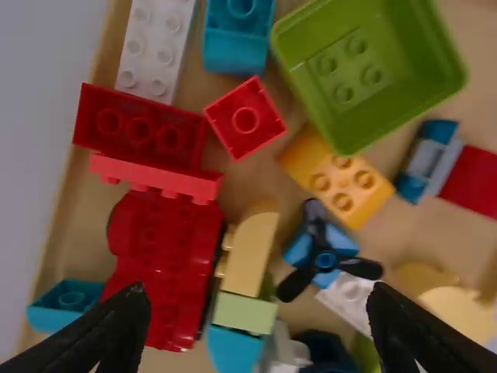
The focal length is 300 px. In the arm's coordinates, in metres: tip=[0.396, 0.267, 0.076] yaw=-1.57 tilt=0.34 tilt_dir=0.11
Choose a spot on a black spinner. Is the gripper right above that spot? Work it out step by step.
Black spinner: pixel (321, 259)
Where the gripper would land: (261, 239)
Gap right in the image ≈ 0.034 m
Gap up in the image ≈ -0.014 m
Image right, in the arm's axes = (cos(yaw), sin(yaw)) = (cos(-1.57), sin(-1.57)) = (0.001, -1.000)
Image up, in the arm's axes = (-sin(yaw), cos(yaw)) = (1.000, 0.001)
Move = gap right × image right + gap up × image up = 0.034 × (0.001, -1.000) + (-0.014) × (1.000, 0.001) = (-0.014, -0.034) m
Goal = tip + move = (0.396, 0.267) + (-0.014, -0.034) = (0.382, 0.233) m
Distance to move = √((-0.014)² + (-0.034)²) = 0.037 m
Lined up (within 0.02 m)? 0.037 ≥ 0.02, so no
